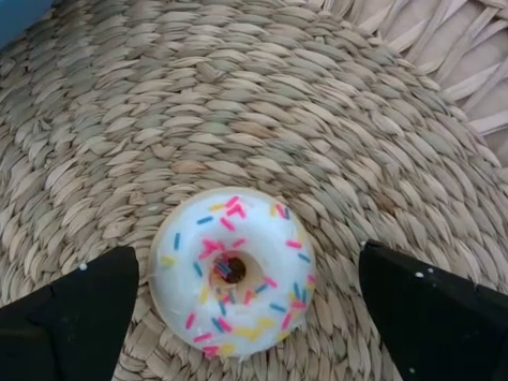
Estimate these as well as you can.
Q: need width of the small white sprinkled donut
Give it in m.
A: ~0.048 meters
